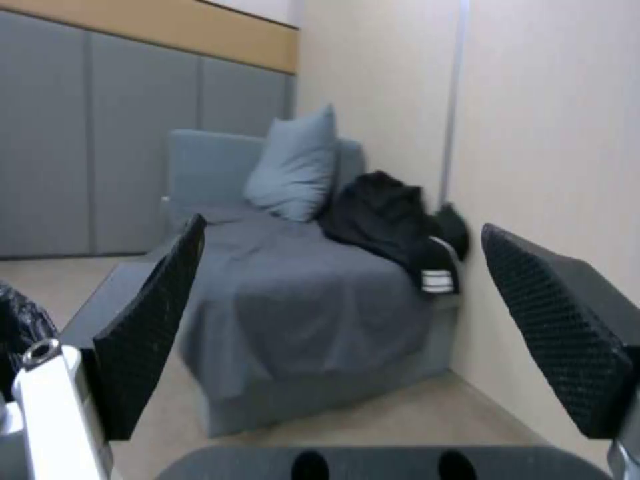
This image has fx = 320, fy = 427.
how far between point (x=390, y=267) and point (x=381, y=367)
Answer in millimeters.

approximately 209mm

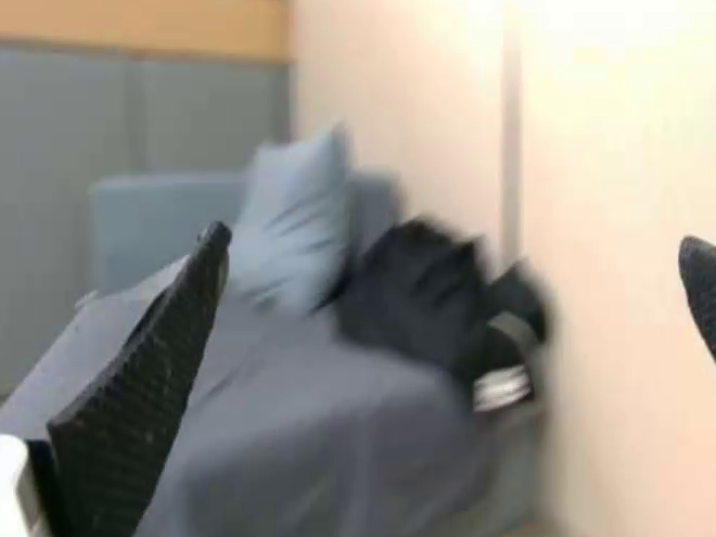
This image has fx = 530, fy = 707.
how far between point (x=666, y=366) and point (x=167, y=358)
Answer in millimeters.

approximately 913mm

